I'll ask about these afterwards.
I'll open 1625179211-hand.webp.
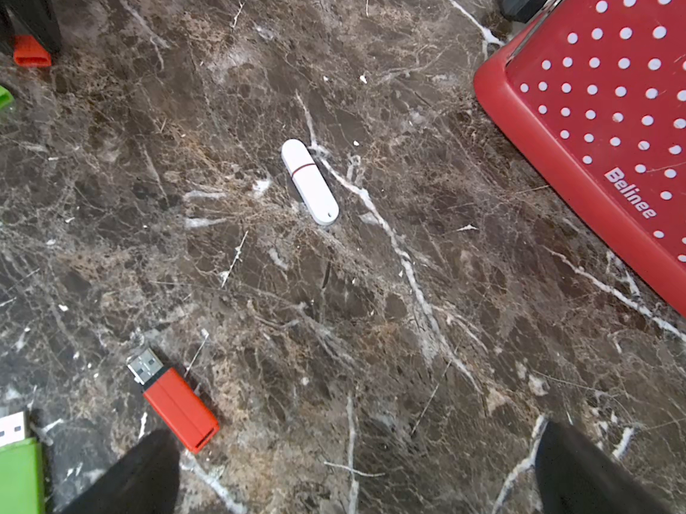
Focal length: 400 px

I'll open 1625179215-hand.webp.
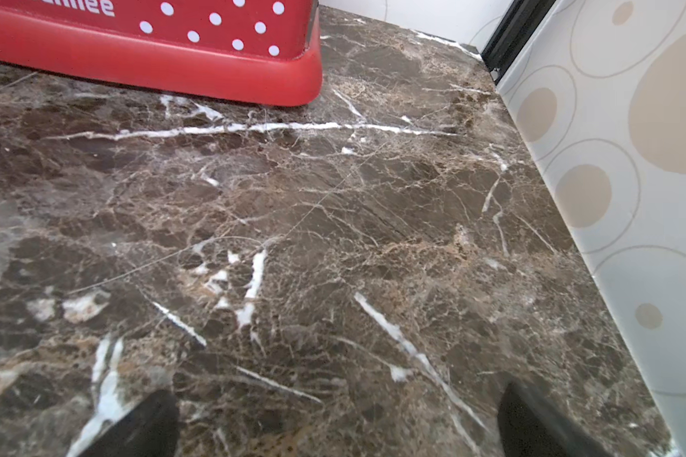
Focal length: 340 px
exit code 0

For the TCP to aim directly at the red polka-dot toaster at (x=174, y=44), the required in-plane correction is 9.7 cm left and 8.2 cm up.
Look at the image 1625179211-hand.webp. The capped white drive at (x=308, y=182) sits 18.7 cm from the gripper's fingertips.
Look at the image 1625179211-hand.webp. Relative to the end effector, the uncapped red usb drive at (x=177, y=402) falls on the left.
